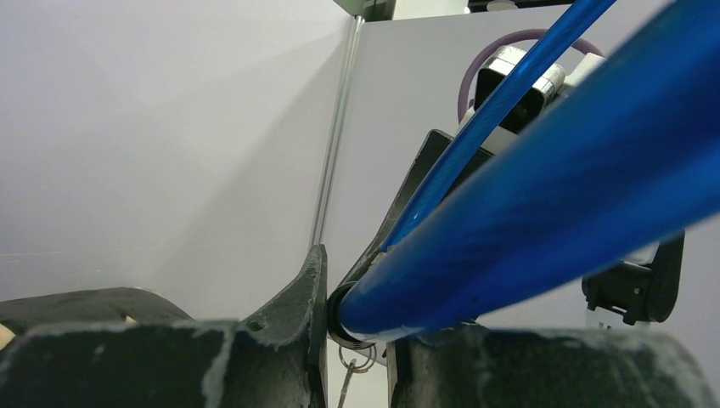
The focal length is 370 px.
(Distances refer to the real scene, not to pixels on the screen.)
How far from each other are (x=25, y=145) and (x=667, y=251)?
0.911m

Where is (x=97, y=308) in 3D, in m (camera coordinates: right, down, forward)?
(-0.379, 0.146, 0.512)

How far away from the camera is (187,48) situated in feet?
2.365

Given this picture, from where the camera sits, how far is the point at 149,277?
74.4 centimetres

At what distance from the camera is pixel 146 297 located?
23.85 inches

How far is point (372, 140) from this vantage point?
1.072m

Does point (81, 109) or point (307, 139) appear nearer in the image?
point (81, 109)

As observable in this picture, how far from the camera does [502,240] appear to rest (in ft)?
0.204

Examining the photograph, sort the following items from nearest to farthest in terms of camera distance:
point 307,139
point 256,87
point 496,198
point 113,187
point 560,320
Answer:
point 496,198, point 113,187, point 560,320, point 256,87, point 307,139

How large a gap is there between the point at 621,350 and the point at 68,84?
764 millimetres

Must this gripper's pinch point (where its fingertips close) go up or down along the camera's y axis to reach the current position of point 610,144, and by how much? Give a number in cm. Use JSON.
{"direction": "up", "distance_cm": 2.7}

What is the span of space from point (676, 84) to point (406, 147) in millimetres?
978

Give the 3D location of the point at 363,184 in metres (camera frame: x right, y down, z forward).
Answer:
(-0.006, -0.060, 1.077)

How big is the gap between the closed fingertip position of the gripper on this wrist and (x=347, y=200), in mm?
958

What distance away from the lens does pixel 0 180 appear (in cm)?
53.5

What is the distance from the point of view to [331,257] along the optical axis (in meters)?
1.127

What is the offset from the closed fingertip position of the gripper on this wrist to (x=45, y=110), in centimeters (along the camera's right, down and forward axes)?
(-49.3, -16.4, 41.2)

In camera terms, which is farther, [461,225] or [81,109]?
[81,109]

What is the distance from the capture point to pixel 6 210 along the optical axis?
0.545 m

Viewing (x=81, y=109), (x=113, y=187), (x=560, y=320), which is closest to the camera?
(x=81, y=109)

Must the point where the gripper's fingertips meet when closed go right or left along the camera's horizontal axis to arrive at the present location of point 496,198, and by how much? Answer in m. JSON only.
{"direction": "right", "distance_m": 0.024}

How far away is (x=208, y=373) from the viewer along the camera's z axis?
0.032 metres

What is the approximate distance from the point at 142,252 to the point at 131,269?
0.036 metres

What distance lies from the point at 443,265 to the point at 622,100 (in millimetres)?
38

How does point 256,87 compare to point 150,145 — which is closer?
point 150,145

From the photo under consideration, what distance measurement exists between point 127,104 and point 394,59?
68.5cm

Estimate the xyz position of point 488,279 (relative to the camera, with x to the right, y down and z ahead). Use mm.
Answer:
(22, 13, 66)
